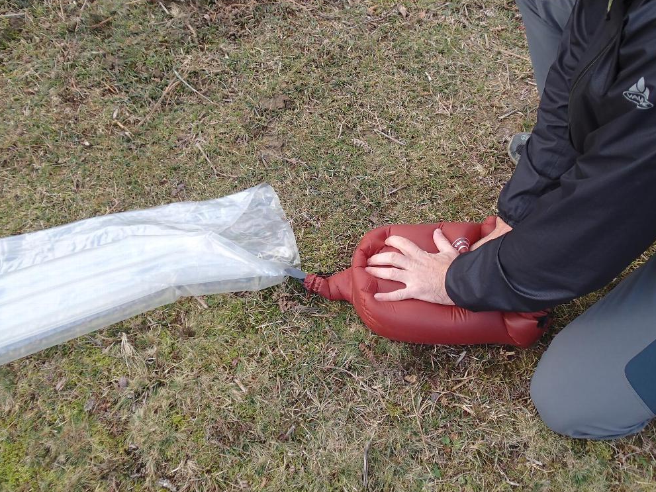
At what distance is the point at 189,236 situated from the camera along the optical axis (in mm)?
1786

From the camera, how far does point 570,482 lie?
5.45 ft

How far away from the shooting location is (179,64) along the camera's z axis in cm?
227

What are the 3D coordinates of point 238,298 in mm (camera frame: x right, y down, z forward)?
(-343, 204, 1860)

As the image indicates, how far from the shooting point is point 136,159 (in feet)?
6.84

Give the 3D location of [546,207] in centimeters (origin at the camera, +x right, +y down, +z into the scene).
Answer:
(61, -11, 132)

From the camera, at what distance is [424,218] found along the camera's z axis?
2.05 metres

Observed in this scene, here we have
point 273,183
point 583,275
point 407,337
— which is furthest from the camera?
point 273,183

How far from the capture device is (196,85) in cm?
225

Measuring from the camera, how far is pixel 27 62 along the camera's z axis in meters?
2.21

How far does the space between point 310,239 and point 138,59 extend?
1194mm

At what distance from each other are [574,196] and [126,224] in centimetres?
157

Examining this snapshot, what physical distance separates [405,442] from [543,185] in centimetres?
100

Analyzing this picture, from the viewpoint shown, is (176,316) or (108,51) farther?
(108,51)

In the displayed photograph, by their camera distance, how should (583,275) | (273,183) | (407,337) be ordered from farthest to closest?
(273,183), (407,337), (583,275)

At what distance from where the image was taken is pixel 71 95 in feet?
7.16

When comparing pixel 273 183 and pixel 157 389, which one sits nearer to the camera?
pixel 157 389

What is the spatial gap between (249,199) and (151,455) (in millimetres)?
1001

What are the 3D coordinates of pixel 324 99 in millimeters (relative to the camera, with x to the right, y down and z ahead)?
(-15, -683, 2246)

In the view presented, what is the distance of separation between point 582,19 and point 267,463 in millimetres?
1746

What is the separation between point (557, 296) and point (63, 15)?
245 cm

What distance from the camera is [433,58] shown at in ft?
7.74

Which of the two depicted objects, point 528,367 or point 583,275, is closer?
point 583,275
